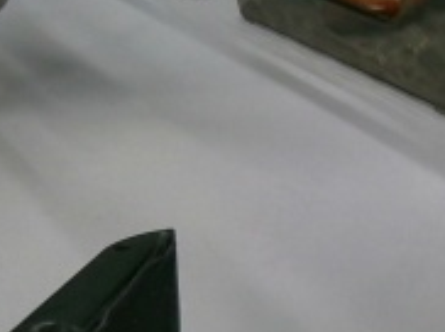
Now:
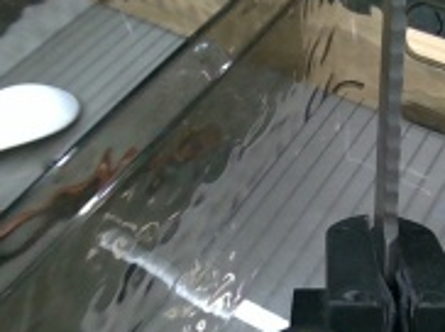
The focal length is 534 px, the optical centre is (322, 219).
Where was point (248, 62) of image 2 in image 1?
out of view
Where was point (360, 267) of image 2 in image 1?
on the gripper
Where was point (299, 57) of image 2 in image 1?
out of view
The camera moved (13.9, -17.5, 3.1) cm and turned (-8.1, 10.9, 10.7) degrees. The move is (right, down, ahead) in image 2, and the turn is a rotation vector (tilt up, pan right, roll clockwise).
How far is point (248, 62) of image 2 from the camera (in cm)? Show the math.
Same point in image 1: out of view, so can't triangulate
Depth by eye ≈ 22.0 cm
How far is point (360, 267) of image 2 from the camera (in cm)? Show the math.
Same point in image 1: it moves with the camera, so can't triangulate
Depth by eye ≈ 8.6 cm
